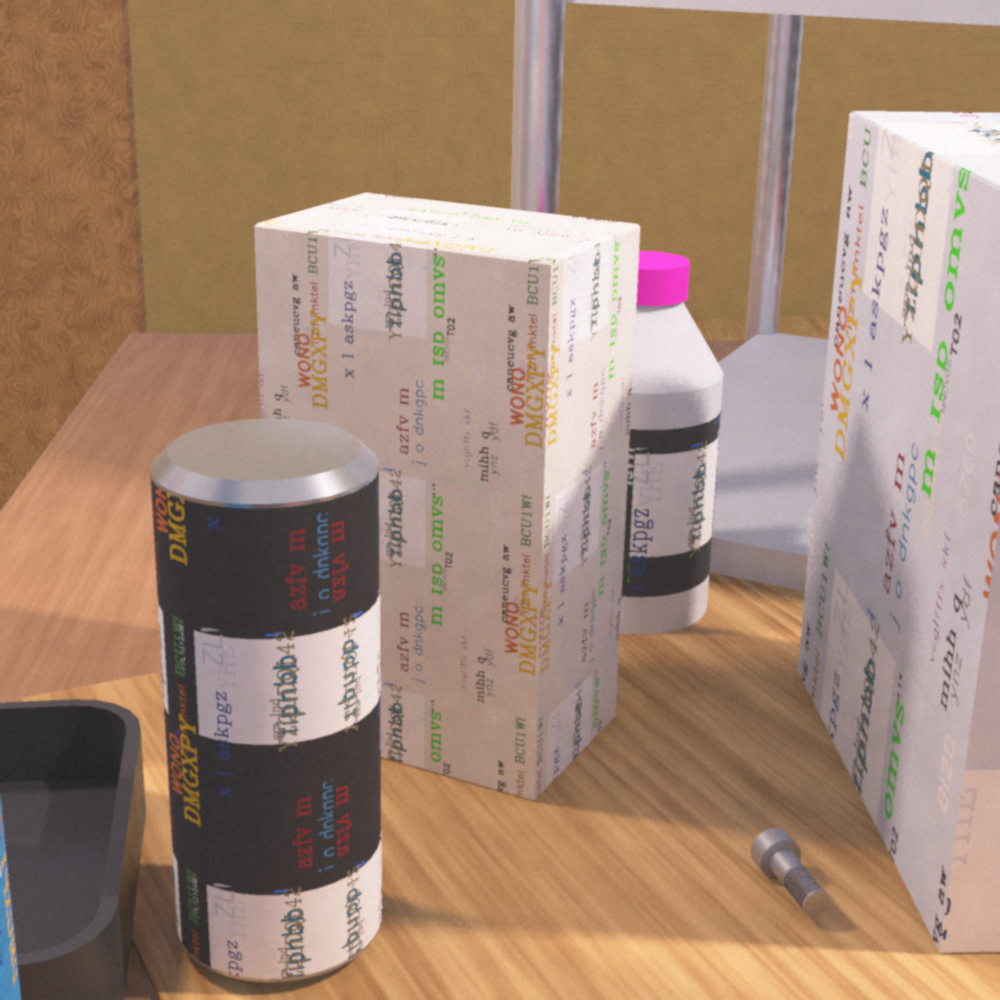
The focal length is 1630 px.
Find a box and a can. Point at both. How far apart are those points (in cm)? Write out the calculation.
Box: pixel (472, 458), depth ≈ 46.4 cm
Can: pixel (271, 694), depth ≈ 37.5 cm
Offset in the image plane ≈ 7.2 cm
Depth offset = 46.4 - 37.5 = 8.9 cm
Straight-line distance = √(offset in the image plane² + depth offset²) = √(7.2² + 8.9²) = 11.4 cm
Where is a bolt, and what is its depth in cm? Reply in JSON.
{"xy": [788, 869], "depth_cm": 44.4}
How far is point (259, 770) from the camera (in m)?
0.38
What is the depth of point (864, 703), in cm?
49.3
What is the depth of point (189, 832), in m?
0.40
